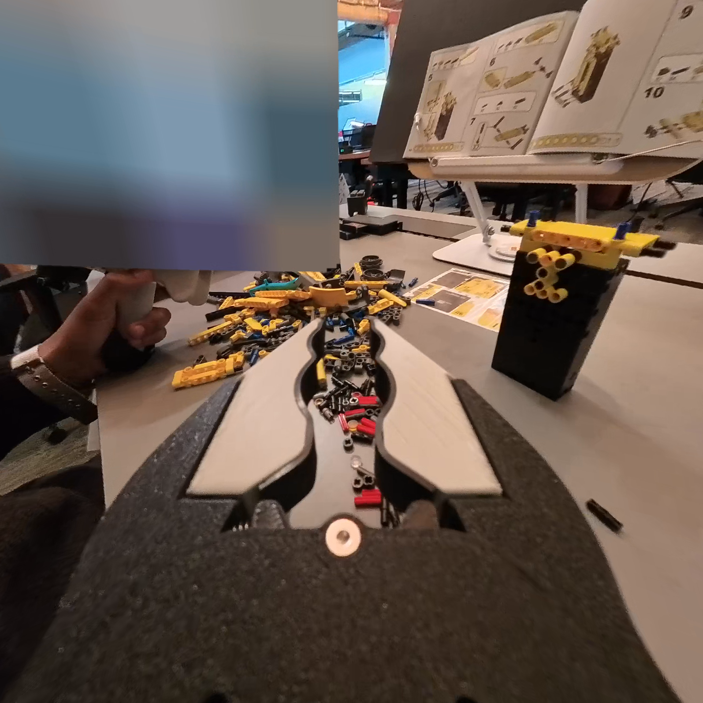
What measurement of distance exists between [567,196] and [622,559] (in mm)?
4343

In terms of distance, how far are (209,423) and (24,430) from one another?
34.0 centimetres

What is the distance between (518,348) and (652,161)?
22.4 cm

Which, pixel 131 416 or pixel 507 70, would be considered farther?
pixel 507 70

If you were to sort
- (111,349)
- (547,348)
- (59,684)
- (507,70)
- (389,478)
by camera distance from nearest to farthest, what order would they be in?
(59,684) < (389,478) < (547,348) < (111,349) < (507,70)

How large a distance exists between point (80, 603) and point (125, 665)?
0.016 meters

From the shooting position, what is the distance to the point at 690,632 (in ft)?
0.399

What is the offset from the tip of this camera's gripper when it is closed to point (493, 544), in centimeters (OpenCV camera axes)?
(2.7, 5.0, -9.8)

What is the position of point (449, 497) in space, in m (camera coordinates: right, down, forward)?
(0.021, 0.031, 0.063)

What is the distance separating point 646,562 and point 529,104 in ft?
1.377

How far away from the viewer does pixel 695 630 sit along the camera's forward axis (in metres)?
0.122

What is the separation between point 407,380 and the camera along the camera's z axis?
0.315ft

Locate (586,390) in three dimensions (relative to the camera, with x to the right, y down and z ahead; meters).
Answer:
(0.186, 0.031, 0.233)

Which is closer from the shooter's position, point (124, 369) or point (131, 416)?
point (131, 416)

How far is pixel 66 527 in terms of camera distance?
19.4 cm

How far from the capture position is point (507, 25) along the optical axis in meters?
0.336

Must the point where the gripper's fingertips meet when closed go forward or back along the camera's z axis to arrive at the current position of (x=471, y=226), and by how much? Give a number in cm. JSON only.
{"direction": "forward", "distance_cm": 48.4}

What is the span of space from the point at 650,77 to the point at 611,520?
1.173ft

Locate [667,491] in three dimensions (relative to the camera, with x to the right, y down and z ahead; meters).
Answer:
(0.178, 0.079, 0.166)

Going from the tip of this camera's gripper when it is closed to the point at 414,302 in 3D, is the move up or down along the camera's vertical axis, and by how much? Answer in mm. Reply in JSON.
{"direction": "up", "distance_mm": 49}

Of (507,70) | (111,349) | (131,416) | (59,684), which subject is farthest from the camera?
(507,70)

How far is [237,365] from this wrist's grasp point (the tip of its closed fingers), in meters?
0.185

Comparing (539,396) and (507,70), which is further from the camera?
(507,70)

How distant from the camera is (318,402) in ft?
0.815

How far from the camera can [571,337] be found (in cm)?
19.7

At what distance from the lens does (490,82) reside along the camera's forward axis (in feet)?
1.152

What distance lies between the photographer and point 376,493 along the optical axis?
0.582 feet
